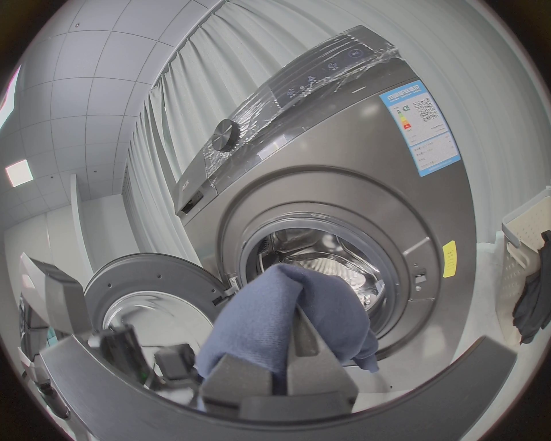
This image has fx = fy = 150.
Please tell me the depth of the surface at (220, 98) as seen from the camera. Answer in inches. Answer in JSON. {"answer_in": 33.9}
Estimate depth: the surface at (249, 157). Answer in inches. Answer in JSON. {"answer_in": 9.1}
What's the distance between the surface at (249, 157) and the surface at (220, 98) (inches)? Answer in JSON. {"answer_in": 42.1}
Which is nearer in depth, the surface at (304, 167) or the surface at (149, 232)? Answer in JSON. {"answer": "surface at (304, 167)"}
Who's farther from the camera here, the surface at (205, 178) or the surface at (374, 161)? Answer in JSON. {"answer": "surface at (205, 178)"}
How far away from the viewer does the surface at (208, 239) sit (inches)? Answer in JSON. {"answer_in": 13.9}
